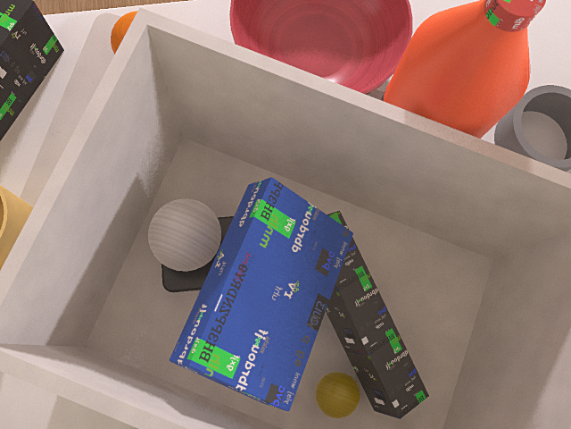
the box at x=372, y=338 depth from viewpoint (cm): 50.6
the ball at x=185, y=234 depth (from camera) (cm): 50.9
nearer to lens (the surface at x=200, y=4 / the surface at x=368, y=191): surface at x=368, y=191
distance camera to the surface at x=393, y=407 (cm): 50.6
